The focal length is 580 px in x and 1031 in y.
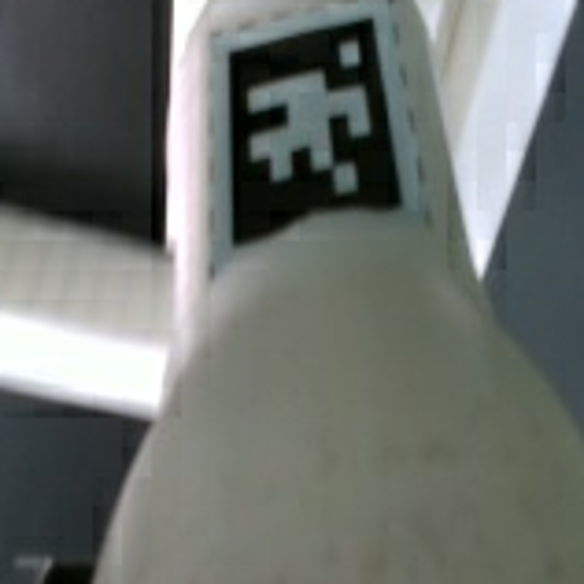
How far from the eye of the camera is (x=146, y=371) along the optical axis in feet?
0.706

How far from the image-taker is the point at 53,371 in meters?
0.215

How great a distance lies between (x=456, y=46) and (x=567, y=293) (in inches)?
3.95

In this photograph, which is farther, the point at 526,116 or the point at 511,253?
the point at 511,253

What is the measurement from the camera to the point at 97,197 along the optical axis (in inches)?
8.75

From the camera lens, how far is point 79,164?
0.709 ft

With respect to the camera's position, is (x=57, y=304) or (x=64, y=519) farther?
(x=64, y=519)

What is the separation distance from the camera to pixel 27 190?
0.221 meters

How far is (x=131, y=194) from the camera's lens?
0.221 m

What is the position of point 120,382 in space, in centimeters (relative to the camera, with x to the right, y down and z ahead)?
(-6.3, 1.9, 21.7)

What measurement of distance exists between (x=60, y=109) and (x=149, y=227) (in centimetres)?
4.0

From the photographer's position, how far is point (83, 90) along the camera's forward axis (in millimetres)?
204

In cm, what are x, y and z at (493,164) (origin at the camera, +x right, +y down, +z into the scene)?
(6.1, -2.2, 17.5)

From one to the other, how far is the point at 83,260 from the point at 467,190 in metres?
0.140

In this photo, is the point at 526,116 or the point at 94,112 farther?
the point at 94,112

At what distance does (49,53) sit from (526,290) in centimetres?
18.8

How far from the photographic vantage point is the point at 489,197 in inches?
7.08

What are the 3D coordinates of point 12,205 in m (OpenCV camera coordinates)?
(-0.105, -0.018, 0.224)

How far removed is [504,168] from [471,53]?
23mm

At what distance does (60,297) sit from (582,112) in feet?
0.626

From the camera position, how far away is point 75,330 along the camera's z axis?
0.209 metres

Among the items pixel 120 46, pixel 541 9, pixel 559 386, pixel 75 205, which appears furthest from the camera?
pixel 559 386

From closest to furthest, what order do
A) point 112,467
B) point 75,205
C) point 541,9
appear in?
point 541,9 → point 75,205 → point 112,467
